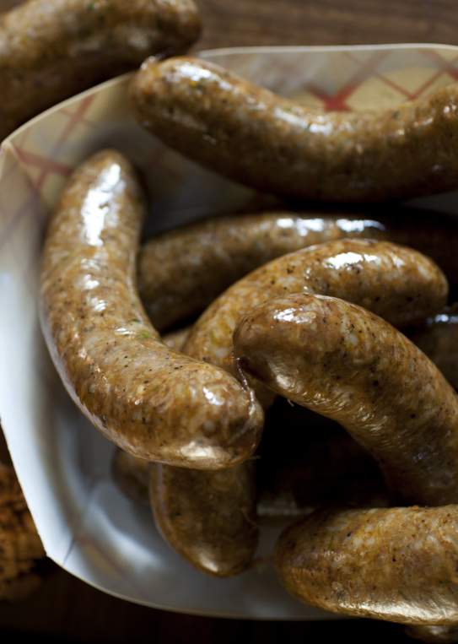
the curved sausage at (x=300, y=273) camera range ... 16 inches
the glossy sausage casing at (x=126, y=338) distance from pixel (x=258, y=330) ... 2 inches
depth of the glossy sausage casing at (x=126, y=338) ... 16 inches
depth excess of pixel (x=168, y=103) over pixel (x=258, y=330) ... 3 inches
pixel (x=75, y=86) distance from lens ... 19 inches
